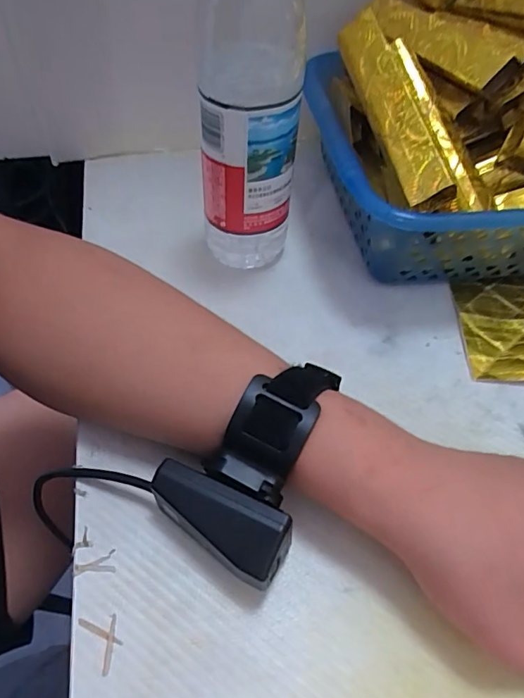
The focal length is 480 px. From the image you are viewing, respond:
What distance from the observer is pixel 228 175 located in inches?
12.01

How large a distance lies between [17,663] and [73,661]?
79.1cm

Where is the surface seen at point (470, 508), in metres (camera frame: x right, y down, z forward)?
(0.087, 0.067, 0.205)

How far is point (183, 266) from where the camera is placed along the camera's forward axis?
15.18 inches

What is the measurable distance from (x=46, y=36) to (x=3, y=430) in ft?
1.138

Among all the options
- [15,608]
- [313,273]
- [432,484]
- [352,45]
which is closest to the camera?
[432,484]

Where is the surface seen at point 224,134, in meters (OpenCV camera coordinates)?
(-0.023, -0.128, 0.283)

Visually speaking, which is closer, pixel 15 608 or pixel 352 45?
pixel 352 45

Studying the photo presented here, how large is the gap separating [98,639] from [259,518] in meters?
0.093

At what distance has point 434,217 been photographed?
285 mm

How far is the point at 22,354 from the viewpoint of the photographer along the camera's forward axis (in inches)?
10.02

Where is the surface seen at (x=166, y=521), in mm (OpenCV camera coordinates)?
(-51, 91, 252)

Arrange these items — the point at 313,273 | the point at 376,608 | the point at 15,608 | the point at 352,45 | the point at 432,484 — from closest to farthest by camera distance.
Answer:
the point at 432,484
the point at 376,608
the point at 352,45
the point at 313,273
the point at 15,608

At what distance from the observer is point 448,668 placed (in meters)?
0.219

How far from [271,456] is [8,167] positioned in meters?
0.386

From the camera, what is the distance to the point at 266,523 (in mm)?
215

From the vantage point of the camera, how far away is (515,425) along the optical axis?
0.299m

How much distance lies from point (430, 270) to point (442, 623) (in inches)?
8.64

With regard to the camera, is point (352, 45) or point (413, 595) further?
point (352, 45)

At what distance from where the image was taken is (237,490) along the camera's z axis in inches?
8.89

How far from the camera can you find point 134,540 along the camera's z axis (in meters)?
0.245

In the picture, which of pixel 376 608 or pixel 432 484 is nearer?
pixel 432 484

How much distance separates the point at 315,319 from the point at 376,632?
193 mm
